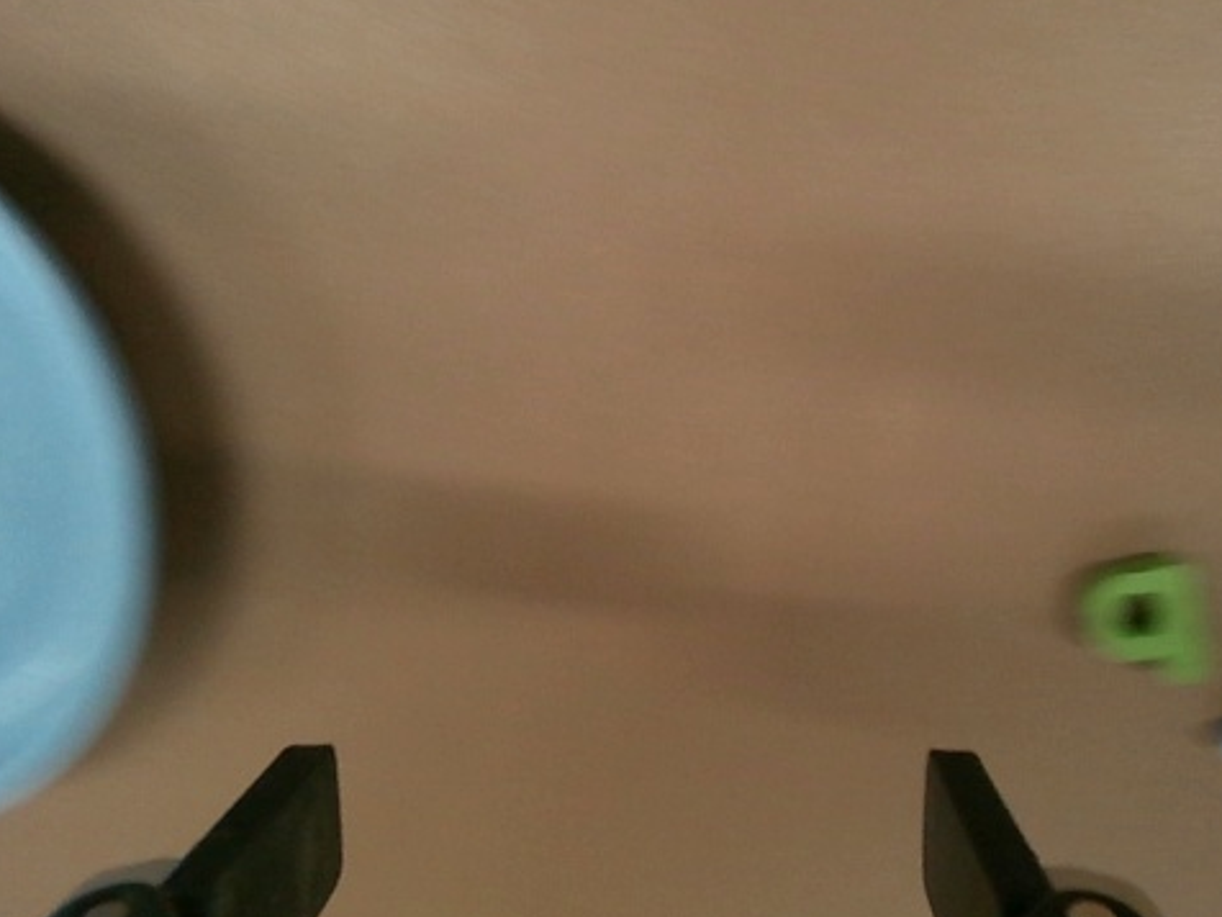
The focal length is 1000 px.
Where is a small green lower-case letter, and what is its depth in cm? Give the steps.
Pixel: (1143, 599)
Opposite edges: (1144, 556), (1144, 661)
Apparent span = 661 - 556 = 105 px
Real span: about 2.6 cm
Distance = focal length * real span / apparent span = 1000 * 2.6 / 105 = 24.8 cm
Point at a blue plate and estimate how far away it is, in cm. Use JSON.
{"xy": [8, 520], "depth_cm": 25.0}
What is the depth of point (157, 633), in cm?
26.1
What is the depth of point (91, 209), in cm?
23.2
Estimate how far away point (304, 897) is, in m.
0.14
